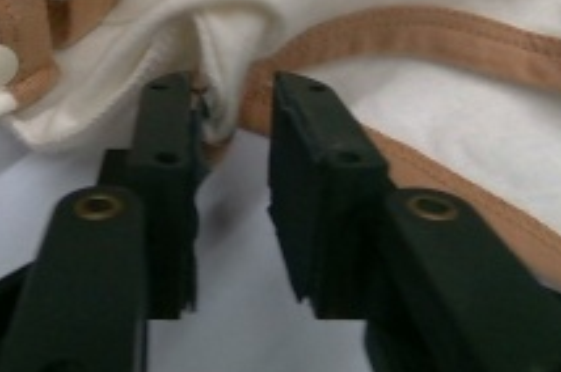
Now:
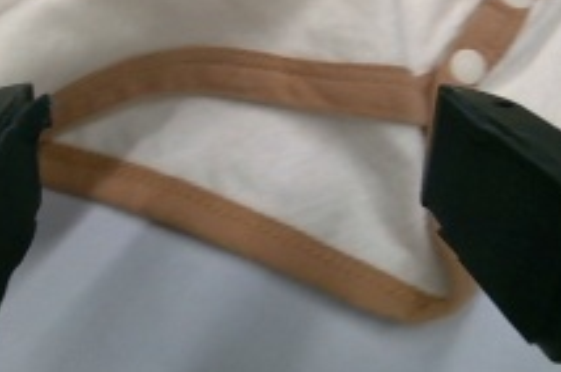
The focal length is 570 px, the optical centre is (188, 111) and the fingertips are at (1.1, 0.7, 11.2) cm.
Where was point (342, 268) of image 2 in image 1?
out of view
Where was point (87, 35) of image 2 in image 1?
out of view
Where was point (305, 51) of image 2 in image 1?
[555, 27]
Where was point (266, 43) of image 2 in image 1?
[508, 14]
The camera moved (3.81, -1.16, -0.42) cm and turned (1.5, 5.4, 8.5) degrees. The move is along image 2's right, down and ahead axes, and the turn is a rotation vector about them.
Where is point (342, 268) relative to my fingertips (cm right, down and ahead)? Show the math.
In image 1: out of view, so can't triangulate
Depth ≈ 12.4 cm
Right of the camera = (x − centre x) × depth ÷ focal length = (342 − 188) × 12.4 ÷ 570 = 3.4 cm
Down from the camera = (y − centre y) × depth ÷ focal length = (268 − 111) × 12.4 ÷ 570 = 3.4 cm
From the fingertips = (right, down, depth) − fingertips = (3.4, 3.4, 12.4) − (1.1, 0.7, 11.2) = (2.3, 2.7, 1.2) cm
Between the fingers? no
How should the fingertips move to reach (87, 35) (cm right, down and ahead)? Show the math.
In image 1: out of view, so can't triangulate
Depth ≈ 11.3 cm
Right of the camera = (x − centre x) × depth ÷ focal length = (87 − 188) × 11.3 ÷ 570 = -2.0 cm
Down from the camera = (y − centre y) × depth ÷ focal length = (35 − 111) × 11.3 ÷ 570 = -1.5 cm
From the fingertips = (right, down, depth) − fingertips = (-2.0, -1.5, 11.3) − (1.1, 0.7, 11.2) = (-3.1, -2.2, 0.1) cm
Between the fingers? no
